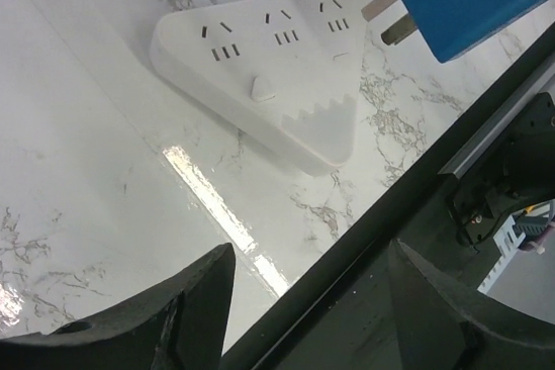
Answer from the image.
(1) To widen the gap between the blue cube socket and the white triangular power strip by nudging only the white triangular power strip, which side of the white triangular power strip do you touch, left or right, in the camera's view?
(A) left
(B) right
Solution: B
(2) Suppose the white triangular power strip is to be moved into the blue cube socket's column of the photo. Is the needed shift toward the right?
(A) yes
(B) no
Solution: A
(3) A robot ignoring depth compares the image sizes of the blue cube socket and the white triangular power strip. Would it overestimate or underestimate the true size of the white triangular power strip relative to the blue cube socket?
(A) underestimate
(B) overestimate
Solution: A
(4) For an observer way out past the white triangular power strip and the blue cube socket, facing the camera, which would be the background object, the white triangular power strip or the blue cube socket?
(A) the blue cube socket
(B) the white triangular power strip
Solution: A
